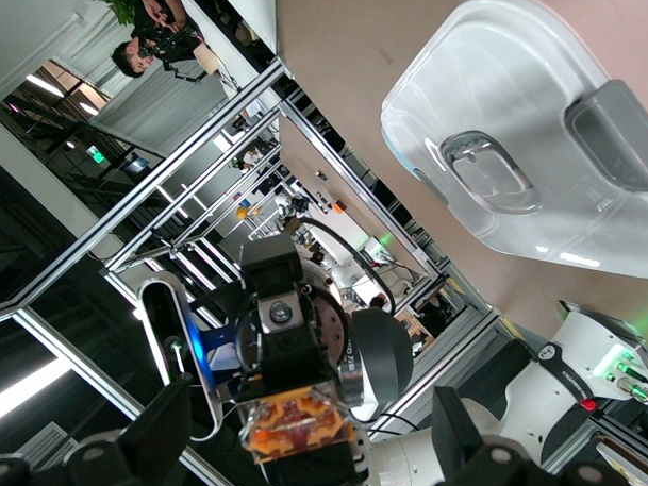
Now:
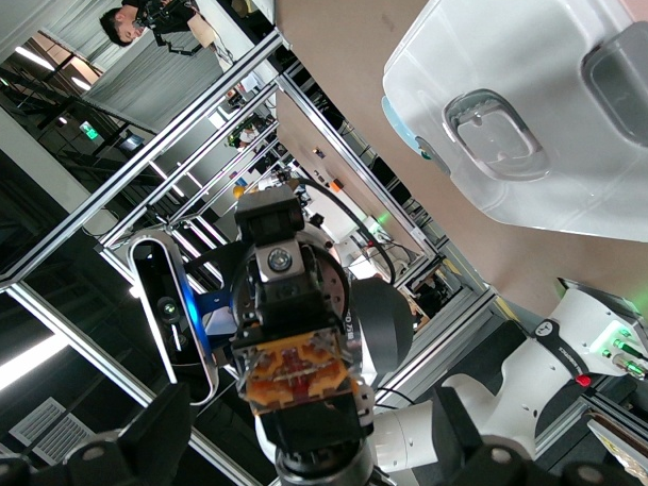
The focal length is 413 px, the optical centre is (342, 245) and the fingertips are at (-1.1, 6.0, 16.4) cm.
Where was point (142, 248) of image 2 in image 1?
[150, 289]
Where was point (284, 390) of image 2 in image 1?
[284, 440]
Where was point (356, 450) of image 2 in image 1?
out of view
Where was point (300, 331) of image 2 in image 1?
[299, 385]
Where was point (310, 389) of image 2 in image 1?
[308, 438]
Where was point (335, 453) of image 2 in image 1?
out of view
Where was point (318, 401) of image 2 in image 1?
[316, 449]
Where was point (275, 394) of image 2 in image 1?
[275, 443]
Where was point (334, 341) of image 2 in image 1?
[330, 394]
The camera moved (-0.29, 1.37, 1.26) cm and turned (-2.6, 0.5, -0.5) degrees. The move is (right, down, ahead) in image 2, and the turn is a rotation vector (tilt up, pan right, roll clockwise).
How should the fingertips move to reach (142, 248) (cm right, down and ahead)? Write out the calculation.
In image 1: (150, 289)
Lens distortion: small
Without the rotation = (150, 289) rotated by (2.6, -0.5, 0.5) degrees = (146, 269)
Disparity in y = 269 - 248 = 21 px
Pixels from centre = 269 - 245 = 24 px
Depth = (focal length * move down - pixels from centre * move ahead) / disparity = (413 * 1.37 - 24 * 1.26) / 21 = (565.81 - 30.24) / 21 = 535.57 / 21 = 25.5 cm
Right of the camera = (x - centre x) * depth / focal length = (142 - 342) * 25.5 / 413 = -12.3 cm
Down from the camera = (y - centre y) * depth / focal length = (248 - 245) * 25.5 / 413 = 0.2 cm
Offset = (right, down, depth) - fingertips = (-12.3, 0.2, 25.5) - (-1.1, 6.0, 16.4) = (-11.2, -5.8, 9.1) cm
Is that point where the fingertips would close? no
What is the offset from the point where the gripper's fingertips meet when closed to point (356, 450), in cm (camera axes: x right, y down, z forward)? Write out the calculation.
In image 1: out of view, so can't triangulate
Depth by eye ≈ 20.0 cm
Right of the camera = (x - centre x) * depth / focal length = (356 - 342) * 20.0 / 413 = 0.7 cm
Down from the camera = (y - centre y) * depth / focal length = (450 - 245) * 20.0 / 413 = 9.9 cm
Offset = (right, down, depth) - fingertips = (0.7, 9.9, 20.0) - (-1.1, 6.0, 16.4) = (1.8, 3.9, 3.6) cm
Is that point where the fingertips would close? no
